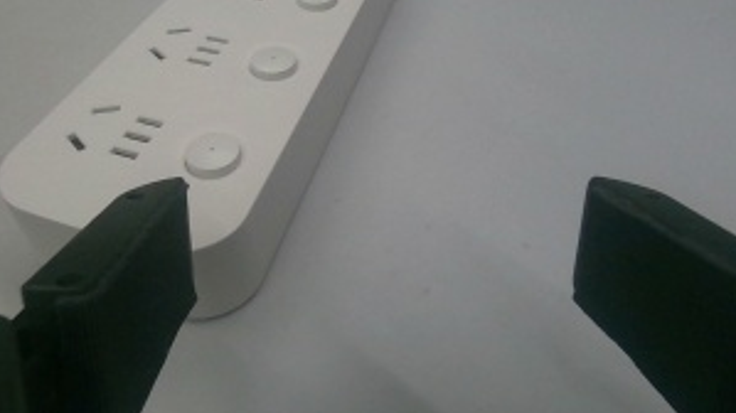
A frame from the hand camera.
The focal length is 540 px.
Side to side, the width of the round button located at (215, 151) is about 1.4 centimetres.
